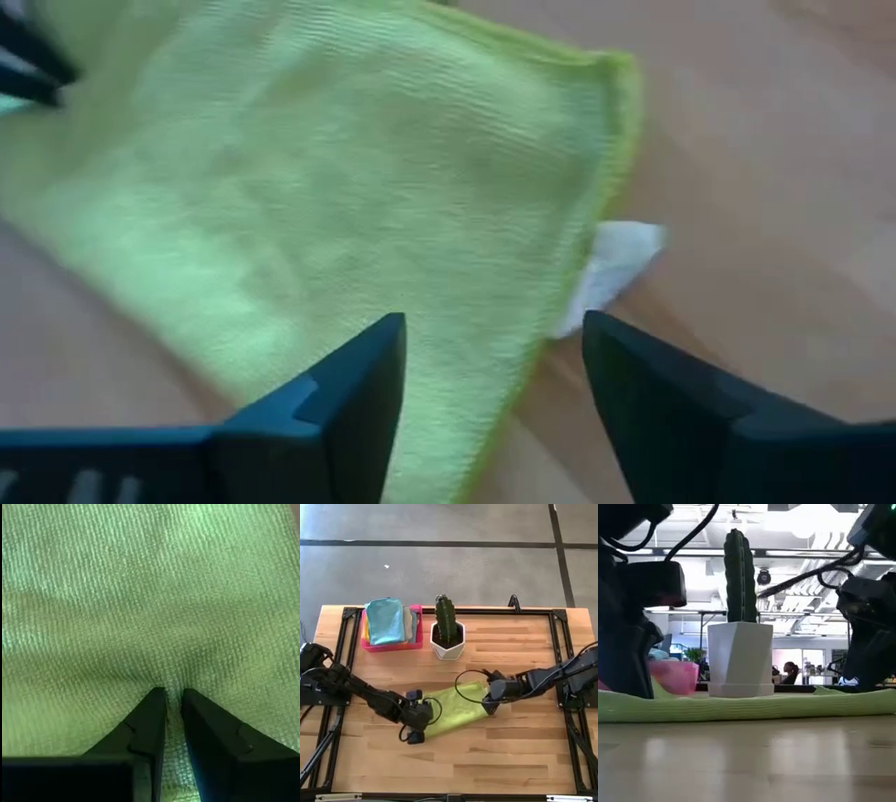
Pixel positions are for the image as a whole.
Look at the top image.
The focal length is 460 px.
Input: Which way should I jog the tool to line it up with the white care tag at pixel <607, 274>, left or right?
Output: right
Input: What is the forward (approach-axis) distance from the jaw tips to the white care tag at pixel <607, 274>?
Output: roughly 2.3 centimeters
